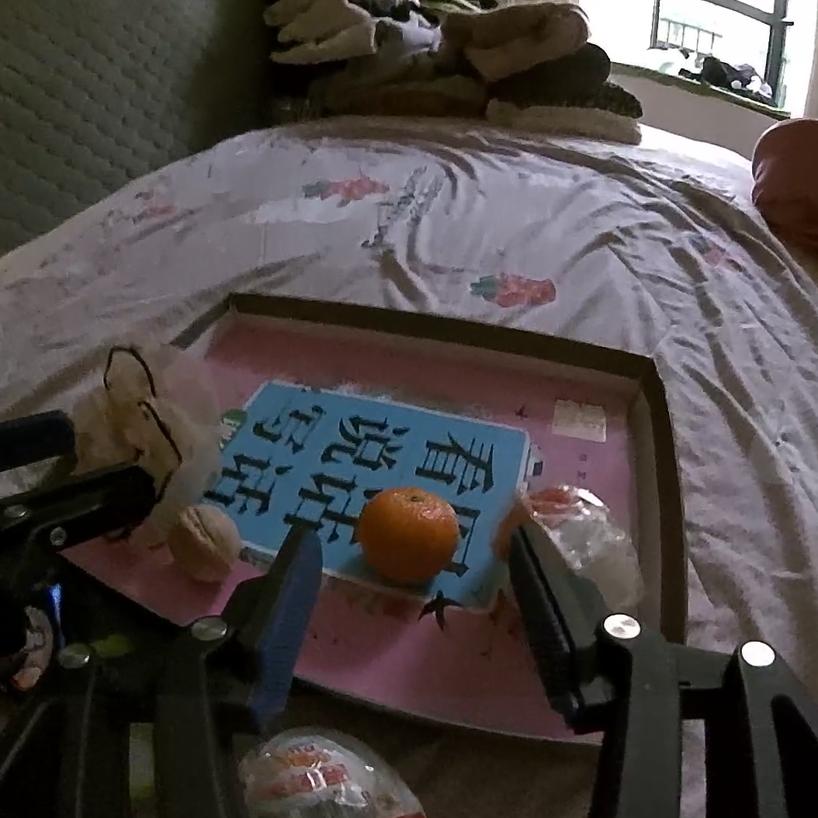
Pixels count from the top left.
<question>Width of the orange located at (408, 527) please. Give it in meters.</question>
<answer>0.040 meters</answer>
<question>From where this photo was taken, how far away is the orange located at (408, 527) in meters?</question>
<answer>0.179 meters</answer>
